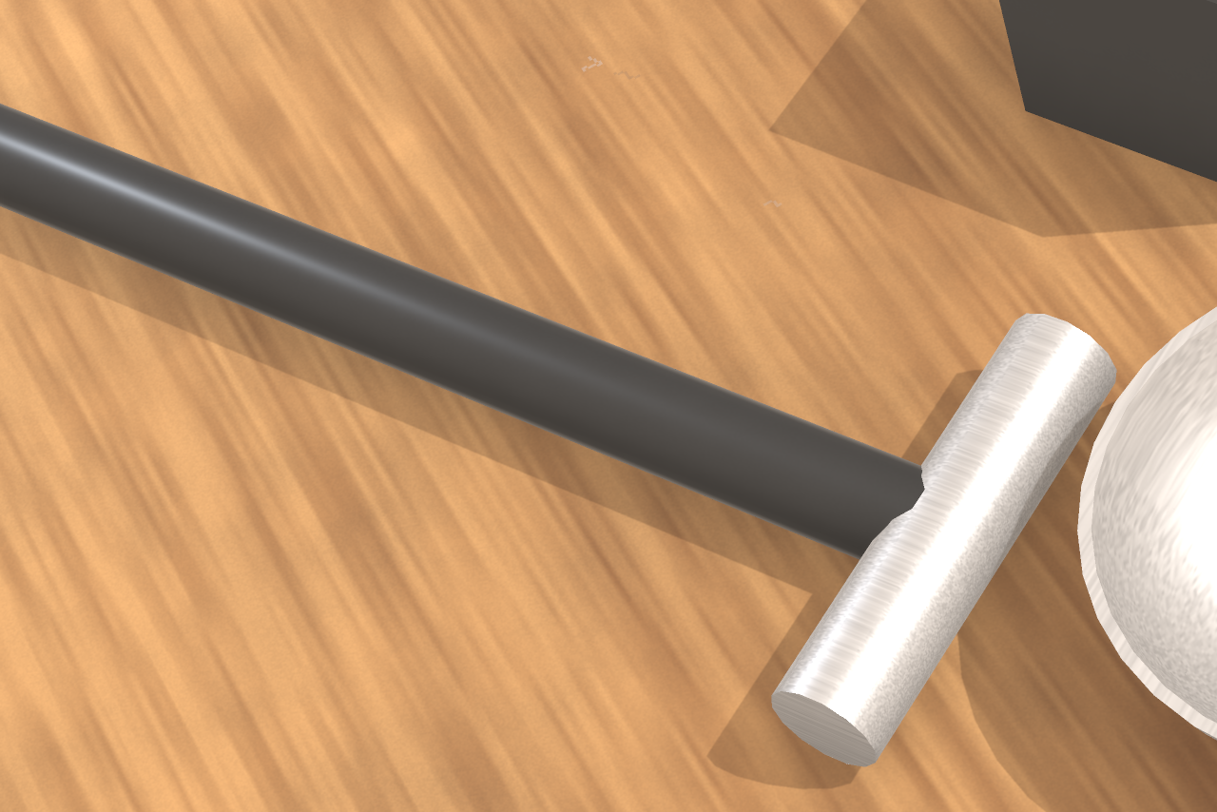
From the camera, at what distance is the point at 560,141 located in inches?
37.56

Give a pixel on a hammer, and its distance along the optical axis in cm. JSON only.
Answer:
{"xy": [637, 413], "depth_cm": 86.9}

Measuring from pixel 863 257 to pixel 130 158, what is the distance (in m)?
0.192

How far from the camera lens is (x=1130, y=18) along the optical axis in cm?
86.2

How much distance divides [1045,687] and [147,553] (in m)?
0.225

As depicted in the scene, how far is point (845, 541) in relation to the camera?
84.5 cm

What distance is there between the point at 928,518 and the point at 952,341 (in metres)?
0.072

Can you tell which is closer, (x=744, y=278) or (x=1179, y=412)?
(x=1179, y=412)

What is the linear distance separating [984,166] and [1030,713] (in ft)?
0.509

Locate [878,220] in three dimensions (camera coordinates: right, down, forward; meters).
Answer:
(0.066, -0.045, 0.915)

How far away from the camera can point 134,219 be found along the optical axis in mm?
942

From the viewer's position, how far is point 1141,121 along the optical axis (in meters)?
0.894

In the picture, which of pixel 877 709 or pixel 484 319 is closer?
pixel 877 709

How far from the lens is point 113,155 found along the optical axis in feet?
3.136

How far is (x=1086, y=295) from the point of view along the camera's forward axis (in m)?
0.887

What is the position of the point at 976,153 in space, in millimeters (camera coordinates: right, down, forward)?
(90, -62, 919)

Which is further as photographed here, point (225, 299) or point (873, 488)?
point (225, 299)

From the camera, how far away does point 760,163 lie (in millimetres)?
934
